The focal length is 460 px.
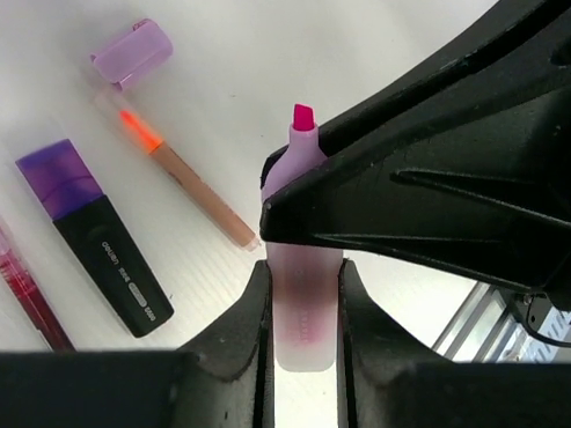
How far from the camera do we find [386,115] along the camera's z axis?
116 millimetres

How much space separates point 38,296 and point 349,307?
0.179 metres

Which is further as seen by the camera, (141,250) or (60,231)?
(141,250)

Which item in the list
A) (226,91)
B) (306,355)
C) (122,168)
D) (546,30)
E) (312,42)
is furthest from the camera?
(312,42)

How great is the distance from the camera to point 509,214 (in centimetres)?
11.6

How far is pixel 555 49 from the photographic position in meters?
0.089

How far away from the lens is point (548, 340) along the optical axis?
42.5cm

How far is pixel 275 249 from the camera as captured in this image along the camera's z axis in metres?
0.133

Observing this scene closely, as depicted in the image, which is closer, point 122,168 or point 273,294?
point 273,294

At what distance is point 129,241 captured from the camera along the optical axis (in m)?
0.238

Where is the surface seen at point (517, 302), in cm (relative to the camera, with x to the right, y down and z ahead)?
(20.8, 8.0, 39.5)

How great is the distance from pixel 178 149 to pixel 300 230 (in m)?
0.160

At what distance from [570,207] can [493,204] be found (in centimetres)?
1.9

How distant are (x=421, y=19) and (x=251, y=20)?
0.159m

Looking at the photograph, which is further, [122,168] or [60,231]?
[122,168]

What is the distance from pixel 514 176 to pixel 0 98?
0.749 ft

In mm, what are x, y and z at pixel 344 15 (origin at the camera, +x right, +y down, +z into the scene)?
(43, -145, 329)

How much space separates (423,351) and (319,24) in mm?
286

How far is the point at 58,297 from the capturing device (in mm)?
230

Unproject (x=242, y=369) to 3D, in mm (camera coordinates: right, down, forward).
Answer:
(-6, 23, 67)

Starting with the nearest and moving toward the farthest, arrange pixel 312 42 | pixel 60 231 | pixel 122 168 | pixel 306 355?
pixel 306 355, pixel 60 231, pixel 122 168, pixel 312 42

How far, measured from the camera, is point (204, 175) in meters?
0.270

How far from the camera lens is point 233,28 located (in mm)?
285
